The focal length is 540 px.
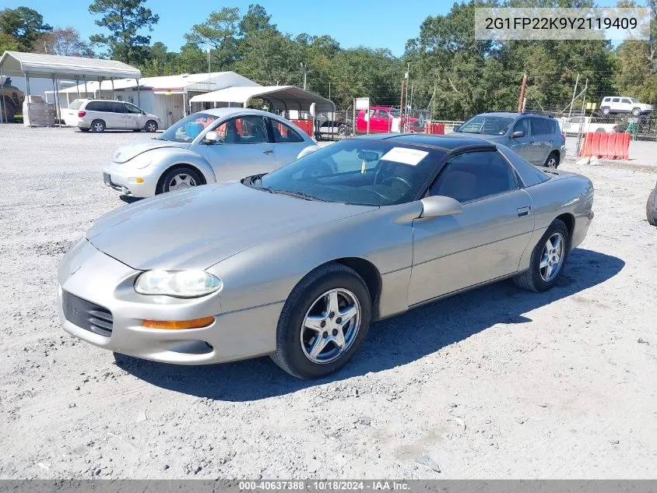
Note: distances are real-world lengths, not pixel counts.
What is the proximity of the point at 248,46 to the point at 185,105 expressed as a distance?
44.2m

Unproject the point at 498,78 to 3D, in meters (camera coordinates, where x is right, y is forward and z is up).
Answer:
(15.94, 50.20, 15.75)

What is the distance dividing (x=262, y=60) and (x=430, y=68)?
56.8 feet

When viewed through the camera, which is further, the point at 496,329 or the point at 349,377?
the point at 496,329

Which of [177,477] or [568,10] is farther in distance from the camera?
[568,10]

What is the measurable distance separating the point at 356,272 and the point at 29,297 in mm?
2836

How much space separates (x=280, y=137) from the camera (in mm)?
8874

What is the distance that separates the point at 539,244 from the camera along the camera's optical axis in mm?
4818

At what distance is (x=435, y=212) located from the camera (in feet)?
12.1

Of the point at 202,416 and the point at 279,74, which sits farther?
the point at 279,74

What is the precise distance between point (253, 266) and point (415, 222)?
128 centimetres

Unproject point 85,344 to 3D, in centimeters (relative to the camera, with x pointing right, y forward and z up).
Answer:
(-166, 366, -67)

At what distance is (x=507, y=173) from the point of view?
15.3 ft

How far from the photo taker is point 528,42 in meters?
52.3

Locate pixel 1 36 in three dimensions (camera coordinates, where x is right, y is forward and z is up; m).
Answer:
(-39.70, 65.10, 25.55)

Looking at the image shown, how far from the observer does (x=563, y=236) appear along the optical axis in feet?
16.8

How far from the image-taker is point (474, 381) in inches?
135

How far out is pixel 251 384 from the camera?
328 cm

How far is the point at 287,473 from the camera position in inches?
99.2

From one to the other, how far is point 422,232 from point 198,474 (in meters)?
2.09

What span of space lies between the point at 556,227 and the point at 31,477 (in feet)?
14.7

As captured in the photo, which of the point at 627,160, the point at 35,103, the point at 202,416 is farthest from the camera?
the point at 35,103

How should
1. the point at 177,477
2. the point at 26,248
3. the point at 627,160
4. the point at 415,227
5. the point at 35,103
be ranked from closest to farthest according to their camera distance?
the point at 177,477 < the point at 415,227 < the point at 26,248 < the point at 627,160 < the point at 35,103
